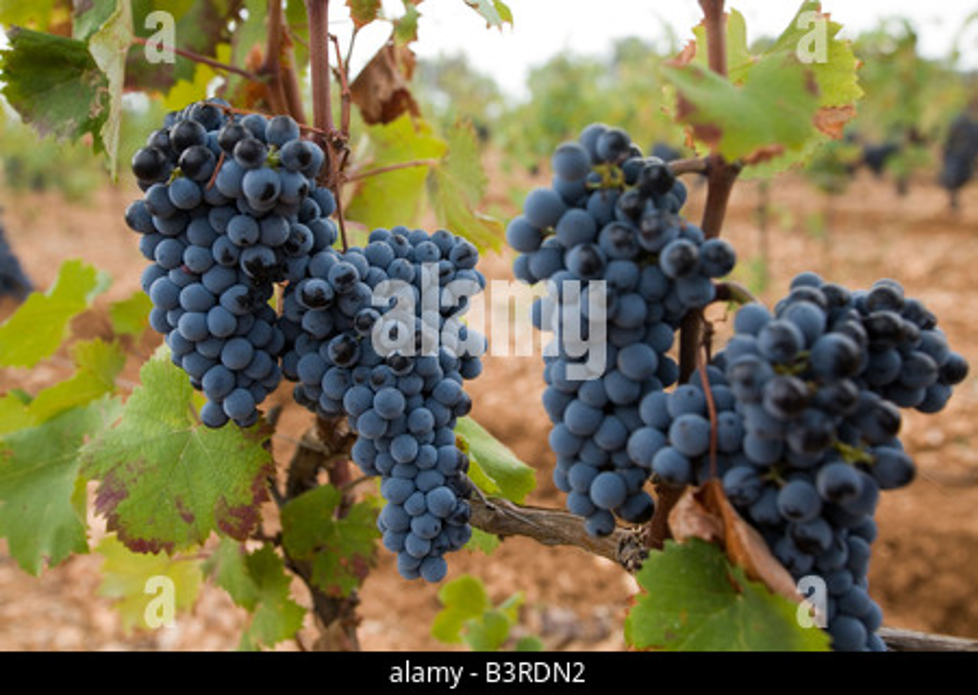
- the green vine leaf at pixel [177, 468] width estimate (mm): 84
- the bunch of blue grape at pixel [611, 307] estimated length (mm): 149
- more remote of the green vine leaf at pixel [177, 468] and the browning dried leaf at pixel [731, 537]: green vine leaf
